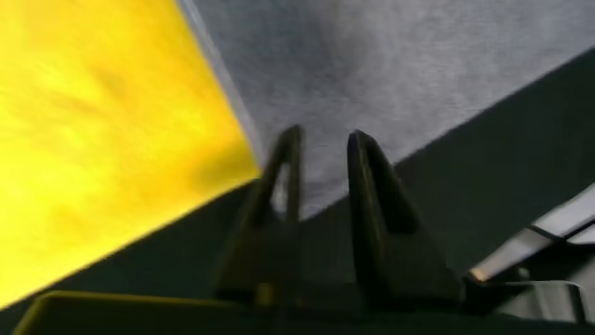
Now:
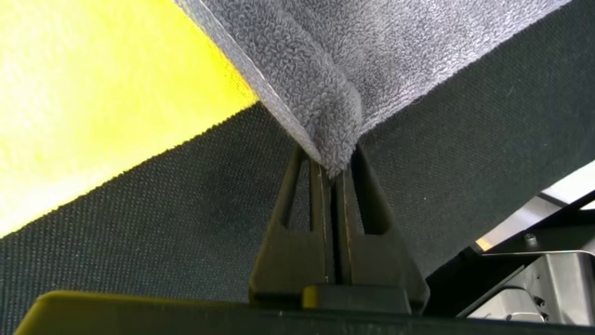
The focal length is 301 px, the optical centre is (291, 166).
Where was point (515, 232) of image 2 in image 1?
[509, 265]
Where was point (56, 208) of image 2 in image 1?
[148, 231]
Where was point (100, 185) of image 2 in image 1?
[182, 214]
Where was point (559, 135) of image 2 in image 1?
[538, 180]
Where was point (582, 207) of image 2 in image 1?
[567, 243]
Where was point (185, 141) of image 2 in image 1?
[246, 182]
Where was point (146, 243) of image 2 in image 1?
[207, 261]
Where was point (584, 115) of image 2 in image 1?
[558, 164]
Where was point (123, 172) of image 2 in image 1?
[199, 204]
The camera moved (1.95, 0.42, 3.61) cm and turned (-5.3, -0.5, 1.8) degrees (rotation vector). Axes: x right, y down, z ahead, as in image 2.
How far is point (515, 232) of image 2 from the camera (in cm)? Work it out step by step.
Match in image 1: (509, 265)
Lens distortion: small
With the camera's turn undone = (509, 265) rotated by (5.3, 0.5, -1.8) degrees = (510, 229)
Shift in x = 510 - 515 = -5 px, too small to triangulate
Depth by eye ≈ 33.5 cm
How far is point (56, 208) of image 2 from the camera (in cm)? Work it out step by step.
Match in image 1: (148, 231)
Lens distortion: small
With the camera's turn undone = (148, 231) rotated by (5.3, 0.5, -1.8) degrees = (155, 206)
Shift in x = 155 - 56 = 99 px
Pixels from centre = 155 - 291 = -136 px
Depth = (focal length × move right - pixels from centre × move ahead) / shift = (301 × 1.95 - (-136) × 3.61) / 99 = (586.95 - (-490.96)) / 99 = 1077.91 / 99 = 10.9 cm
